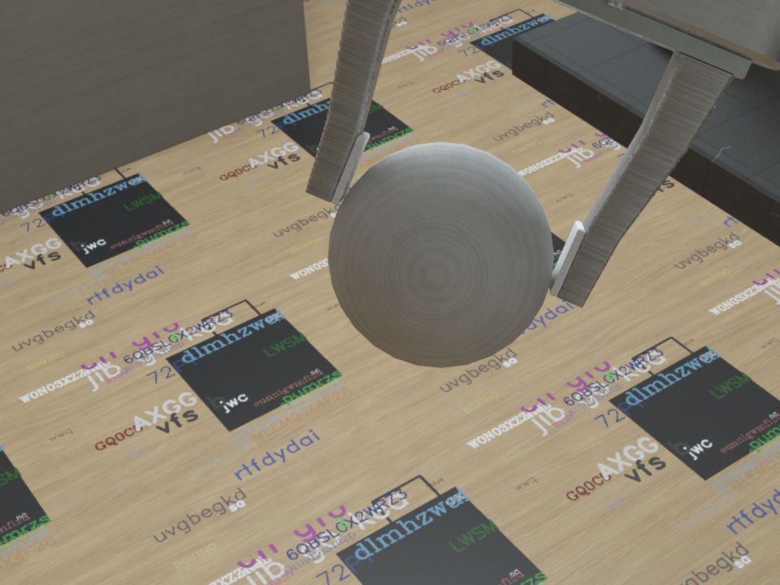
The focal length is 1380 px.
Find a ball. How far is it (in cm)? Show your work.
Position in the image: (440, 255)
Opposite edges: (361, 334), (520, 175)
Apparent span = sqrt((520 - 361)**2 + (334 - 175)**2) = 225 px
Real span ~ 6.5 cm
Distance = focal length * real span / apparent span = 1380 * 6.5 / 225 = 39.9 cm
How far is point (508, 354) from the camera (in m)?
1.74
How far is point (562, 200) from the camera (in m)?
1.99
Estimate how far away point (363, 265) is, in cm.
38.7
